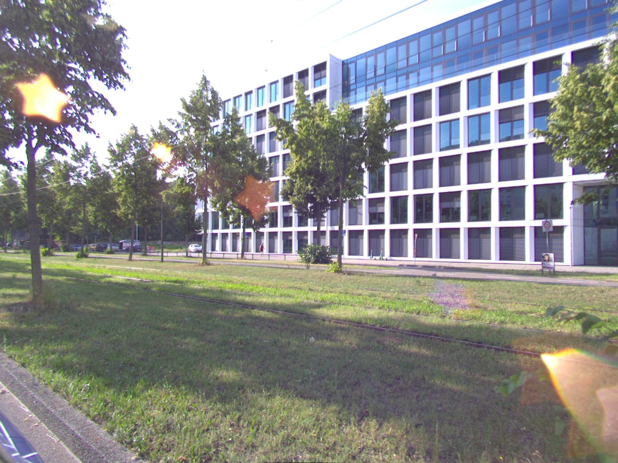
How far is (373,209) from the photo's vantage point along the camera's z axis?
1677 inches

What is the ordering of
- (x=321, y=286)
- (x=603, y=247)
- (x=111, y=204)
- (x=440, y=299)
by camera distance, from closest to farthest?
(x=440, y=299) < (x=321, y=286) < (x=603, y=247) < (x=111, y=204)

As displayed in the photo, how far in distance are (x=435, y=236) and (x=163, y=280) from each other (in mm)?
29330

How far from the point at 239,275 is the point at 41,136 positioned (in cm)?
1130

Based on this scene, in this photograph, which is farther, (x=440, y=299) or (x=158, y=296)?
(x=158, y=296)

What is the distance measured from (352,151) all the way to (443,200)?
80.0ft

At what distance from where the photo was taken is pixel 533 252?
32404 millimetres

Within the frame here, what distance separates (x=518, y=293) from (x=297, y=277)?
8171mm

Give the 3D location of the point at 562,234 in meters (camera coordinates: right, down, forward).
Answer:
(20.45, 0.20, 31.37)

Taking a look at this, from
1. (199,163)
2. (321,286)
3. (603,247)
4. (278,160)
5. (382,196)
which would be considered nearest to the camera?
(321,286)

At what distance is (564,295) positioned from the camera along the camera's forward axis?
1019 cm

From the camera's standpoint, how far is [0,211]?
5294 centimetres

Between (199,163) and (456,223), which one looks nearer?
(199,163)

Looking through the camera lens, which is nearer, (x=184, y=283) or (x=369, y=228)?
(x=184, y=283)

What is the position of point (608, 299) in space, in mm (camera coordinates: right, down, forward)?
(7253, 1608, 9442)

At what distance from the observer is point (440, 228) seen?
37450 millimetres

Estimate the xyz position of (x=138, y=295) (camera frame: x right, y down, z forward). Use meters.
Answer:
(-4.66, 1.70, 10.47)

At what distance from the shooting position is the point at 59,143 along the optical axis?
7.07 meters

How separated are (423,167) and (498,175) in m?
7.29

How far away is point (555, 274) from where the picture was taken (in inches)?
839

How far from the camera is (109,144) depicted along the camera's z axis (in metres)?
28.6

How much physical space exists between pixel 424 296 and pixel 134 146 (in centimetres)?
2668

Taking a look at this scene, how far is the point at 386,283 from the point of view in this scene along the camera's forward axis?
44.6 feet
